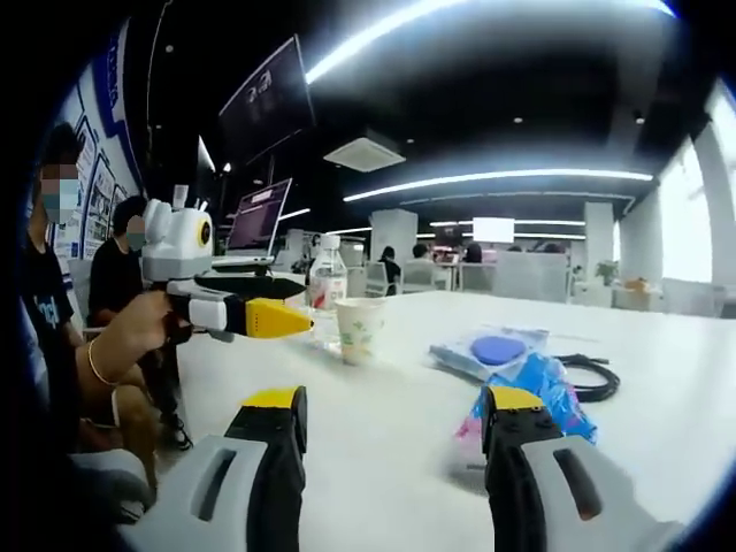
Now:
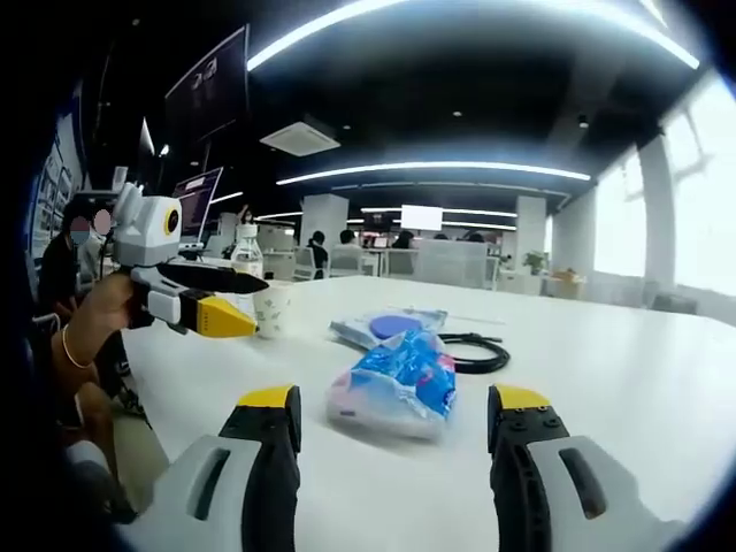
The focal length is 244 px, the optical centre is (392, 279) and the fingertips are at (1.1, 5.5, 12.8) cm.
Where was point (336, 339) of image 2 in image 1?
[436, 366]
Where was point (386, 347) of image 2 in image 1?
[503, 377]
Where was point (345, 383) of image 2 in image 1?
[471, 430]
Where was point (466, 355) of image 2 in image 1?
[579, 381]
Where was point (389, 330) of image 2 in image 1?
[496, 355]
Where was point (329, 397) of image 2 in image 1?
[452, 447]
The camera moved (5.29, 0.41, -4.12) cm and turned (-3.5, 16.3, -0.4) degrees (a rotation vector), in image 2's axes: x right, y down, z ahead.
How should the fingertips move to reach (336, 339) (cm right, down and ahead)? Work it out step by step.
Match in image 1: (436, 366)
Lens distortion: too large to triangulate
Depth ≈ 36.8 cm
Right of the camera ≈ -8.8 cm
Down from the camera ≈ 9.4 cm
Offset = (right, down, depth) − fingertips = (-8.8, 9.4, 36.8) − (1.1, 5.5, 12.8) = (-9.9, 3.9, 24.0) cm
Between the fingers? no
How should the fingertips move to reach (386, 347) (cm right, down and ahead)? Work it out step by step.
Match in image 1: (503, 377)
Lens distortion: too large to triangulate
Depth ≈ 28.8 cm
Right of the camera ≈ -0.6 cm
Down from the camera ≈ 8.3 cm
Offset = (right, down, depth) − fingertips = (-0.6, 8.3, 28.8) − (1.1, 5.5, 12.8) = (-1.7, 2.8, 16.0) cm
Between the fingers? no
